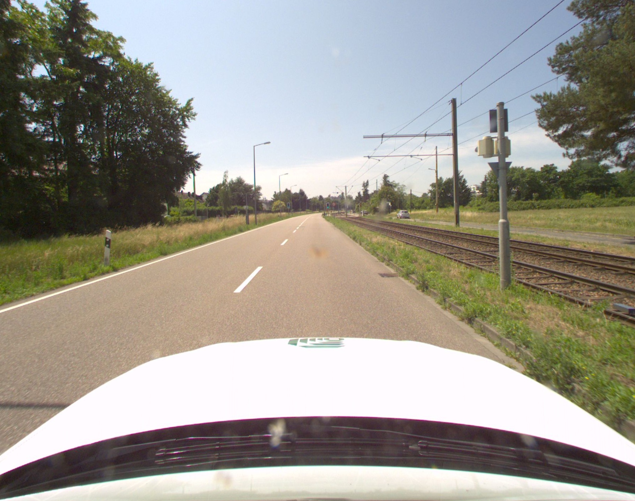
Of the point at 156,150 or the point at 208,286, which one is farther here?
the point at 156,150

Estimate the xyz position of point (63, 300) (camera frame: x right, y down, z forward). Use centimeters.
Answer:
(-462, 88, 634)

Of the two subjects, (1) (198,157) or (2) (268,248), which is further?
(1) (198,157)

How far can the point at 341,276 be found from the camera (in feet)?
26.8

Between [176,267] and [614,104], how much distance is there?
56.9 feet

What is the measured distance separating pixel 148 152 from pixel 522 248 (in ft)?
99.0

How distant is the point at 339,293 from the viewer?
6.48m

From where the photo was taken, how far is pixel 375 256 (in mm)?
11450

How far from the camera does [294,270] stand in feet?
29.5

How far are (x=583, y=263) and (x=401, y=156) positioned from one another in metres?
17.8

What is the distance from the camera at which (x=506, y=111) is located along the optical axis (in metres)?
5.91

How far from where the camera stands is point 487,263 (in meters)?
12.0

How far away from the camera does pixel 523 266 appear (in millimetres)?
10680

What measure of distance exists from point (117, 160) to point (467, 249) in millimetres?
29749

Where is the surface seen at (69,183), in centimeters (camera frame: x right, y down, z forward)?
(-1920, -515, 2583)

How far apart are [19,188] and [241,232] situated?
13902mm

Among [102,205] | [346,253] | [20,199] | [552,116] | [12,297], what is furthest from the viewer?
[102,205]

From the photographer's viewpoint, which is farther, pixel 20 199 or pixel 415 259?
pixel 20 199

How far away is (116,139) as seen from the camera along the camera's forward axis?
35.0 meters

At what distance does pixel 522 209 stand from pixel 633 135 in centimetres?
5544

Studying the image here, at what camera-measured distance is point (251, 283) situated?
7537 mm

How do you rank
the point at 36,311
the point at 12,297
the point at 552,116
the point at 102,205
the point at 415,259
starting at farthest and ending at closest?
the point at 102,205 → the point at 552,116 → the point at 415,259 → the point at 12,297 → the point at 36,311

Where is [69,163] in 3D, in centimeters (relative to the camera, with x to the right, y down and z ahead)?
(-2195, -757, 2927)
